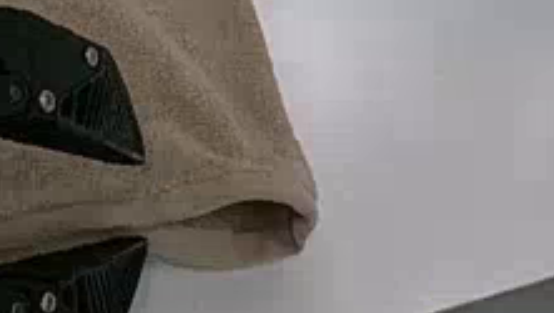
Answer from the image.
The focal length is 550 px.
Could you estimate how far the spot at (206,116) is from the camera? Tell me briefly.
Seen from the camera, the spot at (206,116) lies at a depth of 9.6 inches.

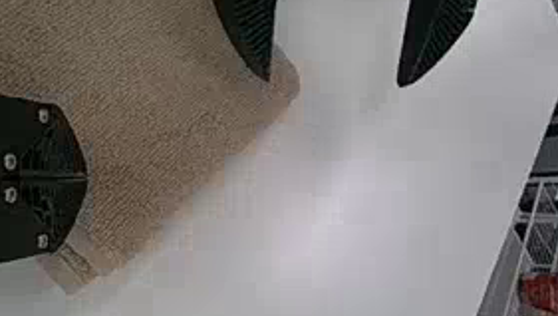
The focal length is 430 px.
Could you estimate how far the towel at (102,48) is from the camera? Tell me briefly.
Seen from the camera, the towel at (102,48) lies at a depth of 8.5 inches.

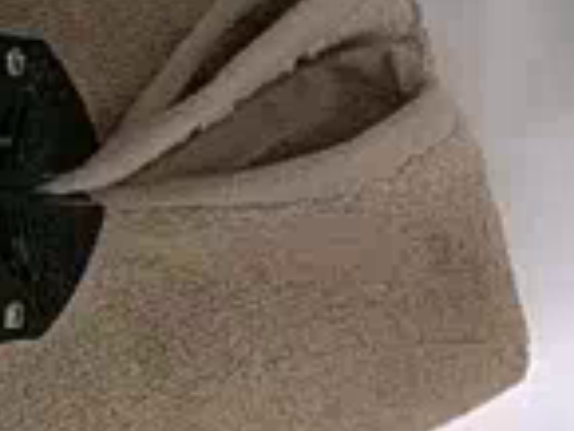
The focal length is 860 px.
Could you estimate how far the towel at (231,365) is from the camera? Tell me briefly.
Seen from the camera, the towel at (231,365) lies at a depth of 9.1 inches.

